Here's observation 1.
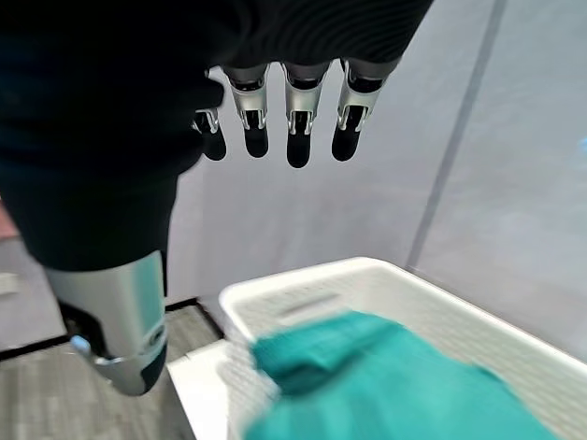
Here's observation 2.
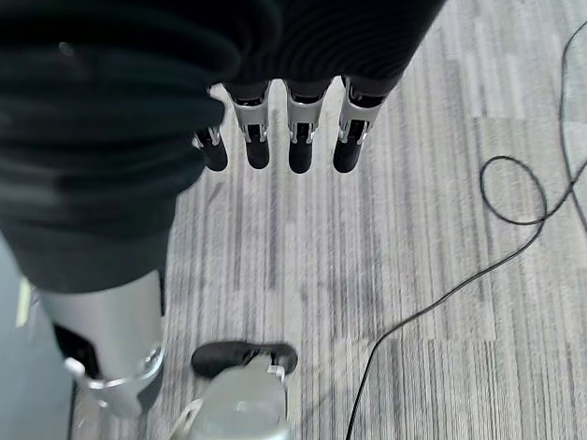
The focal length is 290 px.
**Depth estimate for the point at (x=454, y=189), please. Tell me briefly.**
607mm or so.

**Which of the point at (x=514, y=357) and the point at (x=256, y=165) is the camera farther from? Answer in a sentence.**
The more distant is the point at (x=514, y=357).

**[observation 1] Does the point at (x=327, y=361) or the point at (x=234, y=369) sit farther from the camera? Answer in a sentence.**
The point at (x=234, y=369) sits farther back.

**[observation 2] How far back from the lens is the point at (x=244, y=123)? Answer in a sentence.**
That's 150mm.

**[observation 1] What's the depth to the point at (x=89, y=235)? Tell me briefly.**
About 66mm.

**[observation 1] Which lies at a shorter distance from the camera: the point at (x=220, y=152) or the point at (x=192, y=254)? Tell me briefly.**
Should be the point at (x=220, y=152).

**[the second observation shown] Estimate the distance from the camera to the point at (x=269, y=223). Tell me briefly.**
557mm, roughly.

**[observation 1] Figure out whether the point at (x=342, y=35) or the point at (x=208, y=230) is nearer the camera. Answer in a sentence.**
It looks like the point at (x=342, y=35) is nearer.

